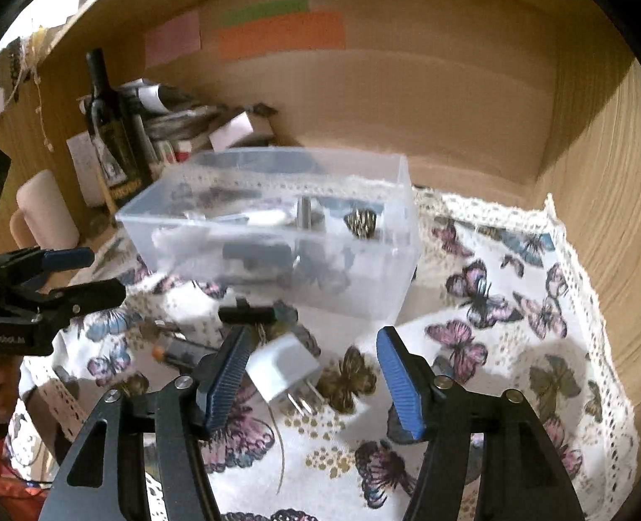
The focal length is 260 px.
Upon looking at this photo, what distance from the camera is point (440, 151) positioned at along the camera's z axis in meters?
0.329

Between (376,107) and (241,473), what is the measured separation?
0.421 meters

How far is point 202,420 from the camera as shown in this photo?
0.058 metres

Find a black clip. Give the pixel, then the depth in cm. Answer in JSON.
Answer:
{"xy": [245, 313], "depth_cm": 18.5}

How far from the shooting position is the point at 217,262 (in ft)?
0.634

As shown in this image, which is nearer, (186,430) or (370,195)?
(186,430)

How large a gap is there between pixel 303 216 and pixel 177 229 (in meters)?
0.135

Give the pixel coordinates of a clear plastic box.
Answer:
(385, 284)

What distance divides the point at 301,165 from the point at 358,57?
0.184m

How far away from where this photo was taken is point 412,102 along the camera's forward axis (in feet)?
0.968

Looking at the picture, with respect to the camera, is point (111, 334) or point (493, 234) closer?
point (111, 334)

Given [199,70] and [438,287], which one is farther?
[199,70]

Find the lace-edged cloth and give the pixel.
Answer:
(527, 326)

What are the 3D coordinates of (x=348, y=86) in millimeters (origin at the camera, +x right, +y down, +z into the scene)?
(41, -248, 305)

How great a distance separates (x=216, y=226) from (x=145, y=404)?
0.412 feet

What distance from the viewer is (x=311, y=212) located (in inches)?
11.91

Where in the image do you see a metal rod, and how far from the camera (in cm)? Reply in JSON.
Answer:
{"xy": [303, 211], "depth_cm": 27.8}

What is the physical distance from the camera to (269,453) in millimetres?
119

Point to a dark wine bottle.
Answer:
(109, 130)

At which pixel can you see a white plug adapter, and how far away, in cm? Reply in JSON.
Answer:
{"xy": [283, 366], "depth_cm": 13.0}

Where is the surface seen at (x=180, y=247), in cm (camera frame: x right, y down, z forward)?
(-11.6, -1.2, 19.1)

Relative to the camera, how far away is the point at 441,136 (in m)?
0.314

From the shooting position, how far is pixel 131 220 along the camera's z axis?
180 mm
